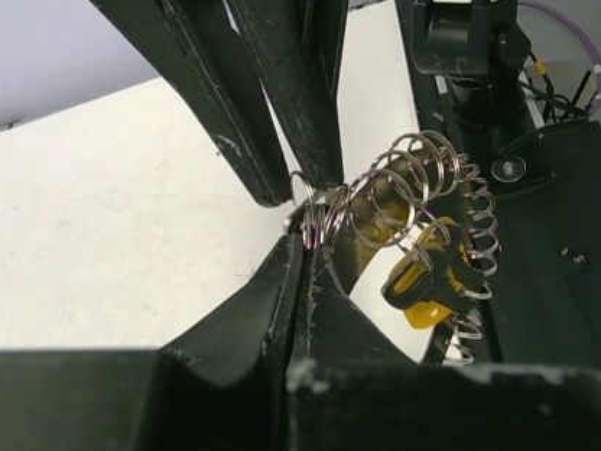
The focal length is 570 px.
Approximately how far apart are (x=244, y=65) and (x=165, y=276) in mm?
474

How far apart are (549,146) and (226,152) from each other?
1.383 ft

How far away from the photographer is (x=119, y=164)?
2.437 ft

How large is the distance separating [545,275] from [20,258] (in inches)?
23.74

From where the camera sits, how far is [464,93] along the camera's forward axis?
0.515m

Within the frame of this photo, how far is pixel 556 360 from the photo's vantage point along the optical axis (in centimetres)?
40.8

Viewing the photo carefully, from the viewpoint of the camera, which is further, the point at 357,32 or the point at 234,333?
the point at 357,32

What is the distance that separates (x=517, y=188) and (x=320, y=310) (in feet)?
1.447

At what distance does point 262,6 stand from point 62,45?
81.7 centimetres

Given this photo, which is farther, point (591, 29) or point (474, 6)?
point (591, 29)

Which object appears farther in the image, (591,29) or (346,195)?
(591,29)

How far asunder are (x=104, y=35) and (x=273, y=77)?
776 mm

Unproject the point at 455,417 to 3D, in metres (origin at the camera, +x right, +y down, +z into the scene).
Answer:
(0.009, 0.011, 0.032)

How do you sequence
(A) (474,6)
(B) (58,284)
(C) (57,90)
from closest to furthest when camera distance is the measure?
(A) (474,6) < (B) (58,284) < (C) (57,90)

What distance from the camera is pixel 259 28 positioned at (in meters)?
0.142

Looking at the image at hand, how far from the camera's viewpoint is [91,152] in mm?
783

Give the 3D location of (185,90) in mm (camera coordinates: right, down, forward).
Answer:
(-32, -37, 156)

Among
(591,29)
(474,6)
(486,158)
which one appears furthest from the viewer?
(591,29)

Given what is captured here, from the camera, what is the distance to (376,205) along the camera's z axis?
0.167 metres

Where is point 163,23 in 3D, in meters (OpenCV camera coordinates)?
(-0.035, -0.052, 0.144)

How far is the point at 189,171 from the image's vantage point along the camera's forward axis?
681 millimetres

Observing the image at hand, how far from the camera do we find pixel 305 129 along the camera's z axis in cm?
15.9

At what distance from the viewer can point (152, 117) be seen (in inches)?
30.48
